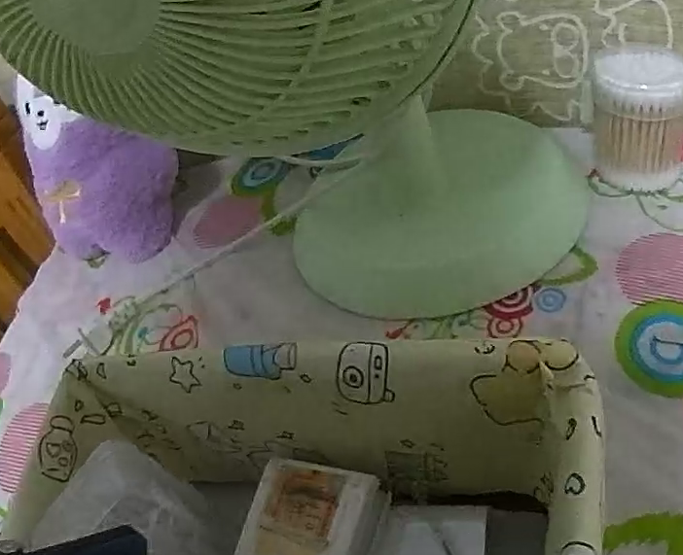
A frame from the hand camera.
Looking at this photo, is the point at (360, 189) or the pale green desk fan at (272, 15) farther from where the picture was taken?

point at (360, 189)

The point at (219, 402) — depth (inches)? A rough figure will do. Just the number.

8

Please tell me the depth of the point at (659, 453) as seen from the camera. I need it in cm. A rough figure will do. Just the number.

21

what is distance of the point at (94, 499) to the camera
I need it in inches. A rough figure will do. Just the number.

7

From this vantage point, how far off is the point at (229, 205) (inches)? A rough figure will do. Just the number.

17

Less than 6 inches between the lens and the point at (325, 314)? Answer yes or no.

no

